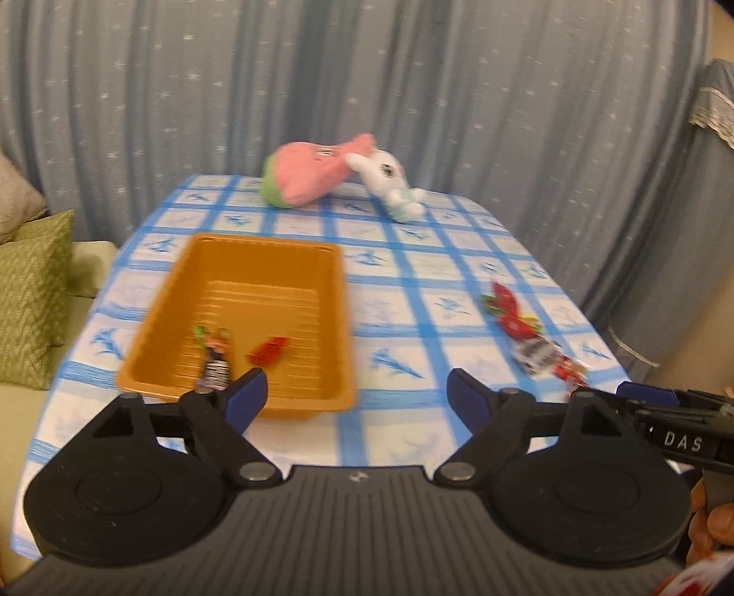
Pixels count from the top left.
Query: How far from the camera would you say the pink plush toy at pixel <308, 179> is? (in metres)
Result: Close to 0.620 metres.
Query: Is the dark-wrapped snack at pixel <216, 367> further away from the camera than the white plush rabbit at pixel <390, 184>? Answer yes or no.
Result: no
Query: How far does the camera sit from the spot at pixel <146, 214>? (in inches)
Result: Roughly 34.4 inches.
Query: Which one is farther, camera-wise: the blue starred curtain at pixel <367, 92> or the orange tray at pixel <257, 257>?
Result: Probably the blue starred curtain.
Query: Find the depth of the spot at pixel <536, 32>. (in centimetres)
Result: Depth: 67.3 centimetres.
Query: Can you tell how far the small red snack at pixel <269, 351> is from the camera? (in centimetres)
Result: It's roughly 36.1 centimetres from the lens.
